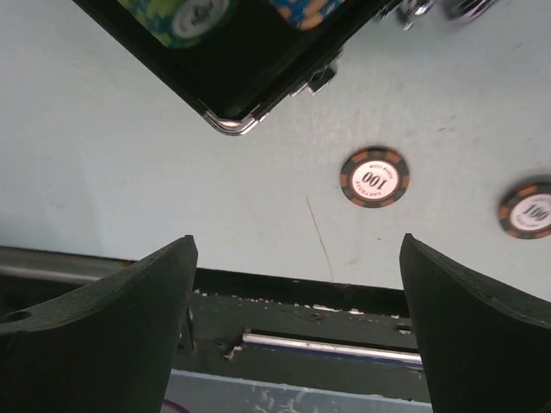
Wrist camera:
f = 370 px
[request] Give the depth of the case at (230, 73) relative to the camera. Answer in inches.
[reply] 6.4 inches
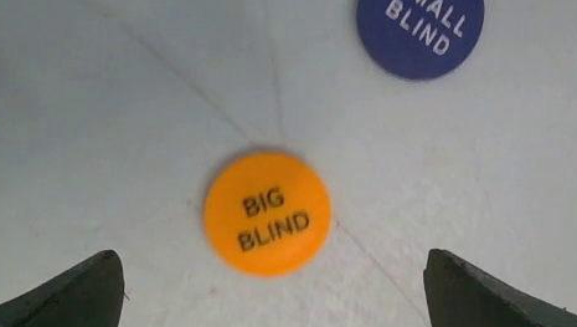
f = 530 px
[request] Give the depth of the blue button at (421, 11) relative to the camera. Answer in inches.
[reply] 7.9 inches
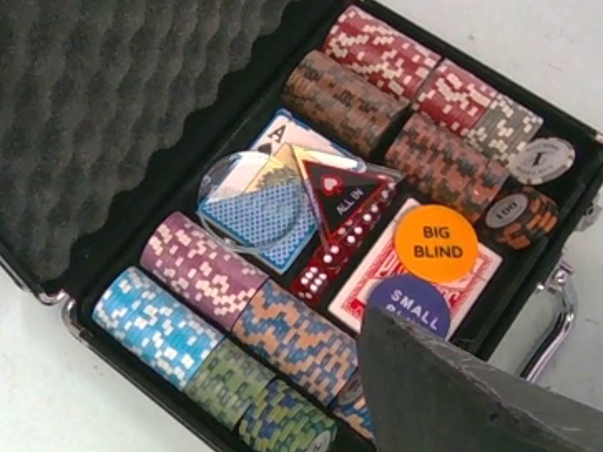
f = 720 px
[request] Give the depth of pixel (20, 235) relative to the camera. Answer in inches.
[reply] 13.7 inches
